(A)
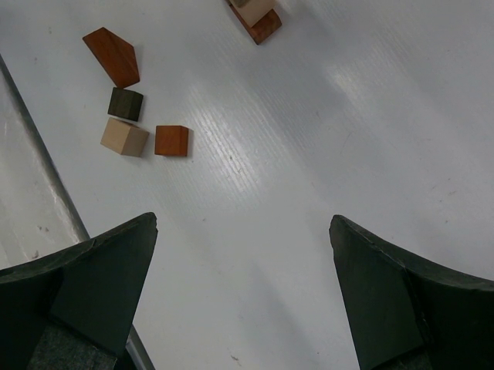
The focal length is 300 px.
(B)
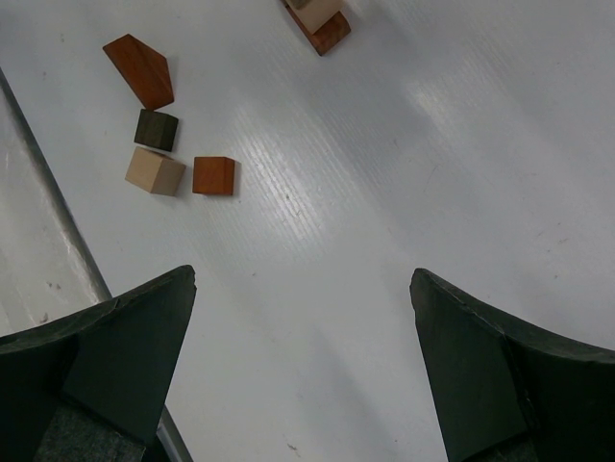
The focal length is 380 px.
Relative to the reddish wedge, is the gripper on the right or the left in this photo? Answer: right
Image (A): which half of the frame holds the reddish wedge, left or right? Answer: left
